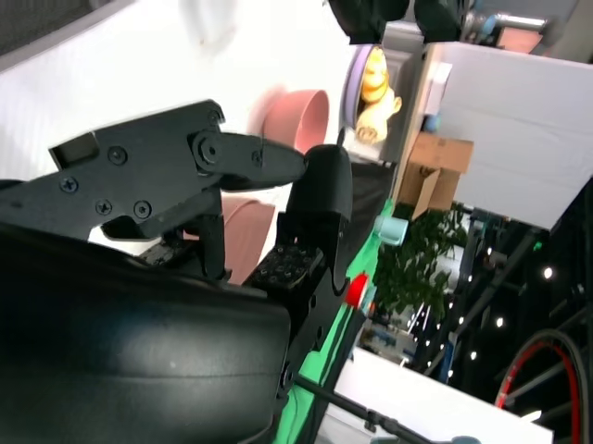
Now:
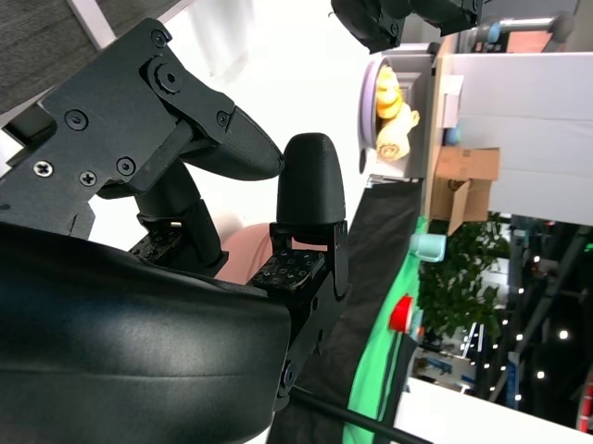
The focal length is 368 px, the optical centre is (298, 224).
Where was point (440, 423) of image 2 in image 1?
[377, 390]
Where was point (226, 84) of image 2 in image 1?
[216, 53]
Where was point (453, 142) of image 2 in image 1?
[431, 130]
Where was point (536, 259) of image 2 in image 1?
[489, 251]
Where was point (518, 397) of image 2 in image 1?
[450, 373]
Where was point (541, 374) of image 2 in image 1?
[474, 354]
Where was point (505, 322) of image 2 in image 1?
[451, 305]
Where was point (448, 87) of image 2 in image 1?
[436, 74]
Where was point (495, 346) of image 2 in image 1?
[438, 326]
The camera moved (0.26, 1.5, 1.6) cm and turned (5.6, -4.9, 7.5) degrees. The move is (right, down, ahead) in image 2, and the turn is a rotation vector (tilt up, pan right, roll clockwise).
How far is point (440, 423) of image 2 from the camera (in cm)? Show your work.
Match in image 1: (377, 390)
Lens distortion: small
With the camera's turn undone = (377, 390) rotated by (-5.6, 4.9, -7.5) degrees = (441, 425)
Shift in y = 425 - 423 = 2 px, too small to triangulate
Depth by eye ≈ 173.3 cm
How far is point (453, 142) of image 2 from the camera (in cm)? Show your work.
Match in image 1: (431, 130)
Lens distortion: small
With the camera's turn undone = (431, 130) rotated by (-5.6, 4.9, -7.5) degrees = (453, 146)
Shift in y = 146 - 142 = 4 px, too small to triangulate
Depth by eye ≈ 202.0 cm
